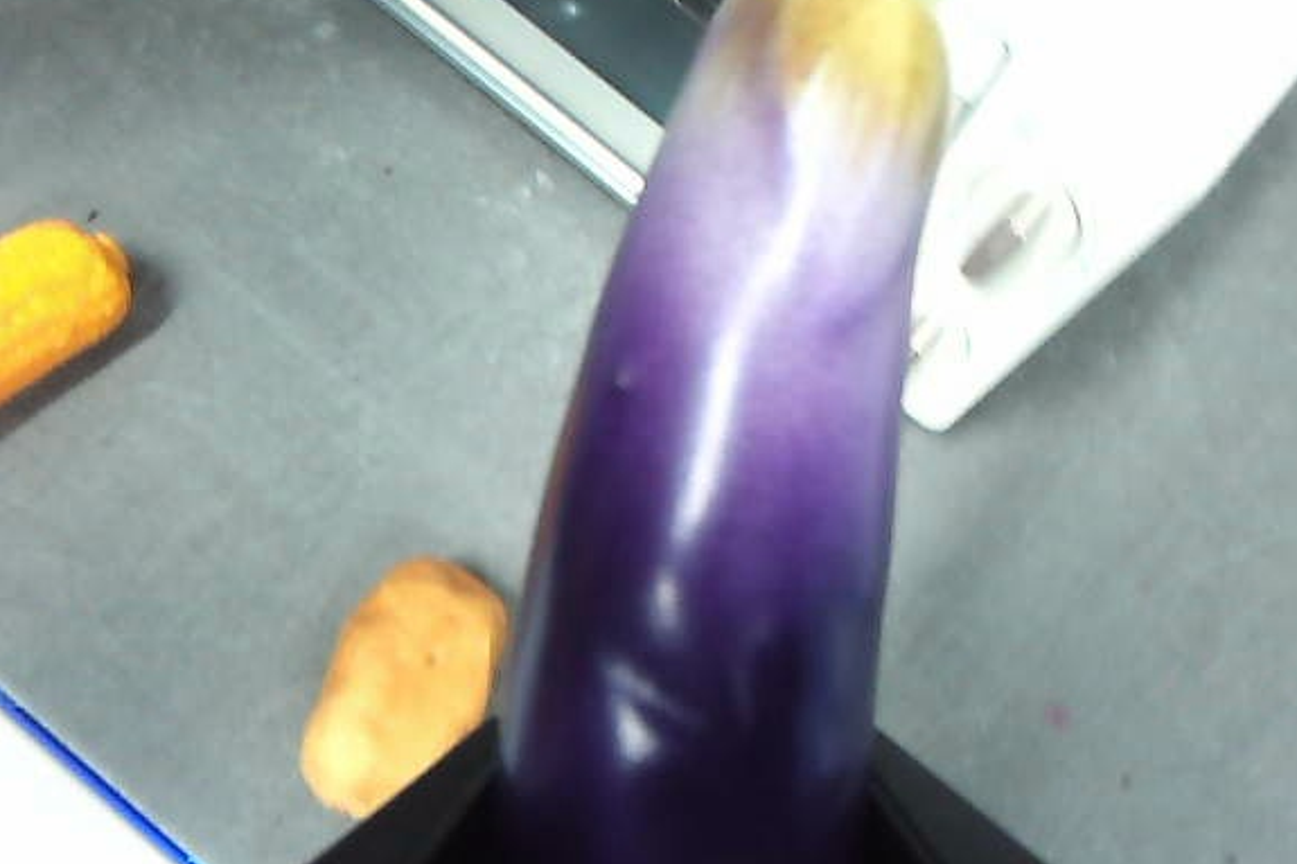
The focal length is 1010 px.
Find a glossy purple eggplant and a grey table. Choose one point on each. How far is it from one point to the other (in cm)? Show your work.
Glossy purple eggplant: pixel (716, 596), depth ≈ 8.4 cm
Grey table: pixel (312, 371), depth ≈ 41.6 cm
Difference in the image plane ≈ 16.1 cm
Depth difference = 41.6 - 8.4 = 33.2 cm
Straight-line distance = sqrt(difference in the image plane^2 + depth difference^2) = sqrt(16.1^2 + 33.2^2) = 36.9 cm
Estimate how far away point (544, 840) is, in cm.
8.6
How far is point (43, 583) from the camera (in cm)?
37.3
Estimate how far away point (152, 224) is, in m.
0.424
